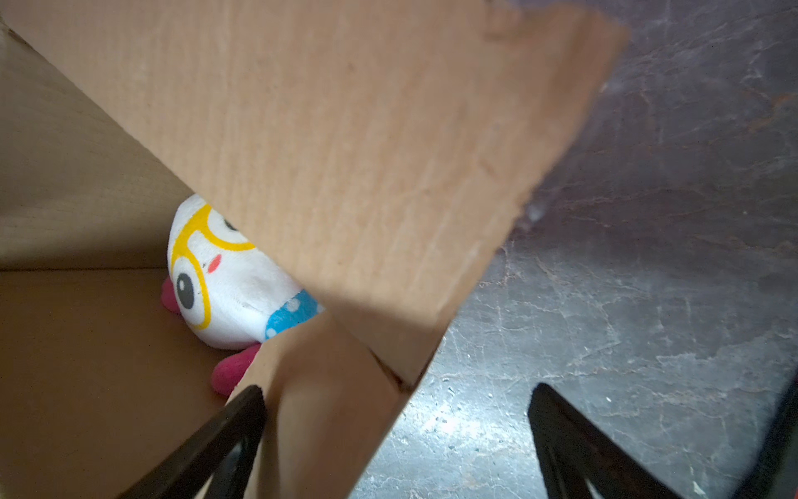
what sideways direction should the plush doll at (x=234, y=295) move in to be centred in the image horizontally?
right

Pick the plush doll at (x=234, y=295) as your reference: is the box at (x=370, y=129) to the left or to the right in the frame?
right

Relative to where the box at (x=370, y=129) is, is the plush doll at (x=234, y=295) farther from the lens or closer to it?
farther

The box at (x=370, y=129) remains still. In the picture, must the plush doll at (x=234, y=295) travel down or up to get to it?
up

